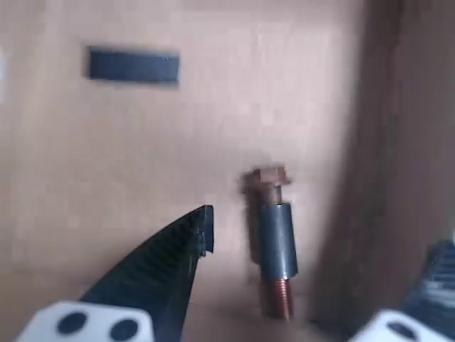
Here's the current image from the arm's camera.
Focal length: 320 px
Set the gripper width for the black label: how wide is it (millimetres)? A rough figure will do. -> 19 mm
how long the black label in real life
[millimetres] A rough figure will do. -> 50 mm
